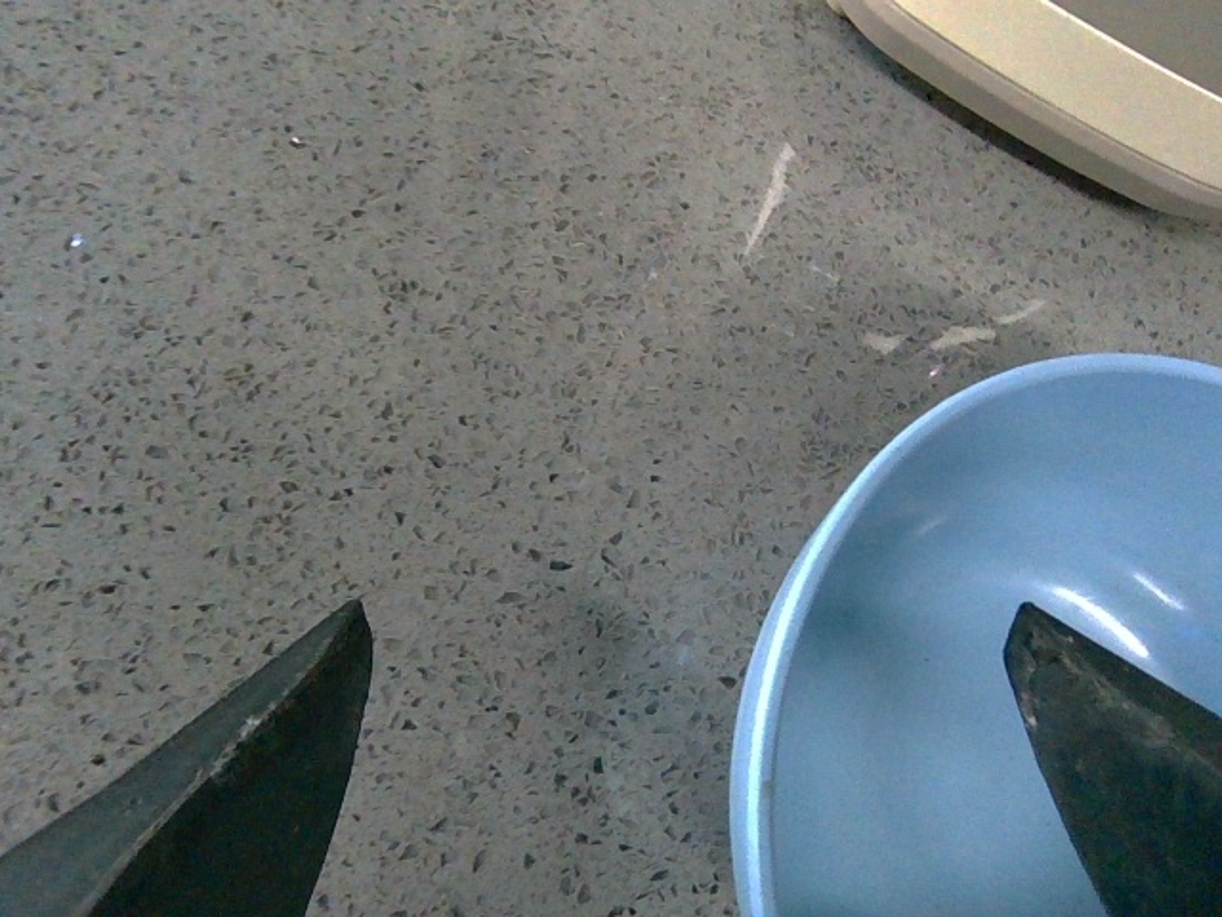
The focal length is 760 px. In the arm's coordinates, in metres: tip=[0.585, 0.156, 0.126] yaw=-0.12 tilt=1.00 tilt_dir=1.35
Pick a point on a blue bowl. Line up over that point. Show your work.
Blue bowl: at (1058, 488)
Going straight down, the gripper lands at: (615, 694)
Offset right in the image ≈ 0.075 m
Offset up in the image ≈ 0.033 m
Image right, in the arm's axes = (cos(yaw), sin(yaw)) = (cos(-0.12), sin(-0.12)) = (0.993, -0.120)
Image up, in the arm's axes = (-sin(yaw), cos(yaw)) = (0.120, 0.993)
Move = offset right * image right + offset up * image up = 0.075 * (0.993, -0.120) + 0.033 * (0.120, 0.993) = (0.078, 0.024) m
Target = tip + move = (0.585, 0.156) + (0.078, 0.024) = (0.663, 0.180) m
Distance to move = sqrt(0.078^2 + 0.024^2) = 0.082 m
Lined up to begin with (within 0.02 m)? 0.082 >= 0.02, so no
